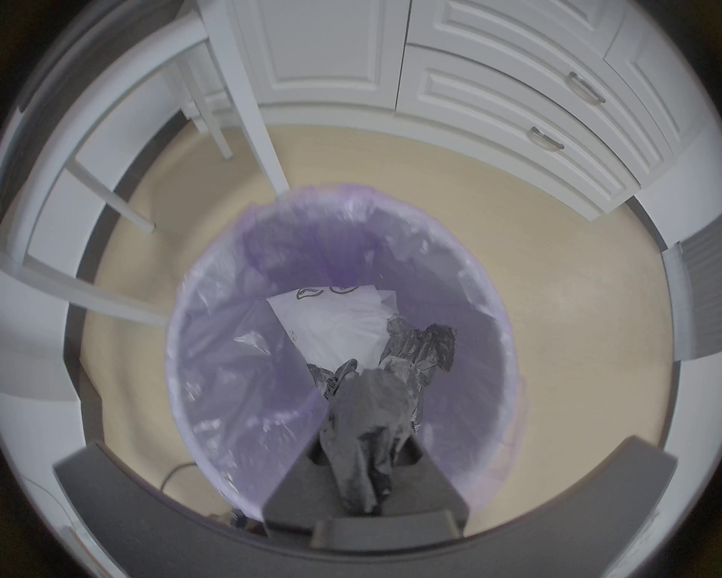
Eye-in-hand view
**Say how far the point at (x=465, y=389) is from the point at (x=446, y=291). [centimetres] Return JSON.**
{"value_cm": 7.3}

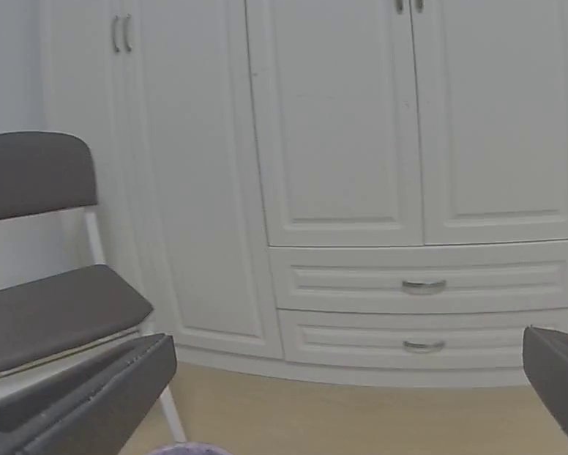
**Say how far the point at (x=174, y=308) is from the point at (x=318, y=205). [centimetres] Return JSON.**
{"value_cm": 60.0}

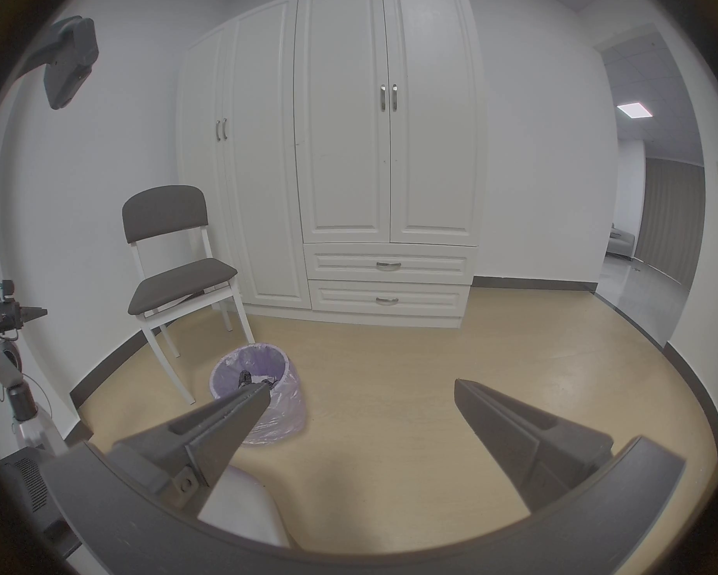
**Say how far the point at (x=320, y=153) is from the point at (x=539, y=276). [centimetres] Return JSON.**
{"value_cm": 178.9}

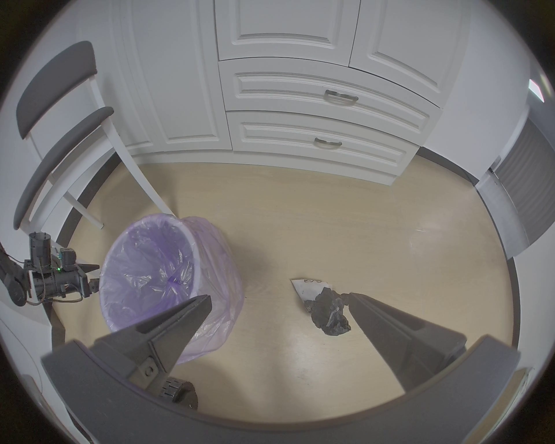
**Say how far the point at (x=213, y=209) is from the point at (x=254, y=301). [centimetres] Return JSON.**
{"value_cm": 36.0}

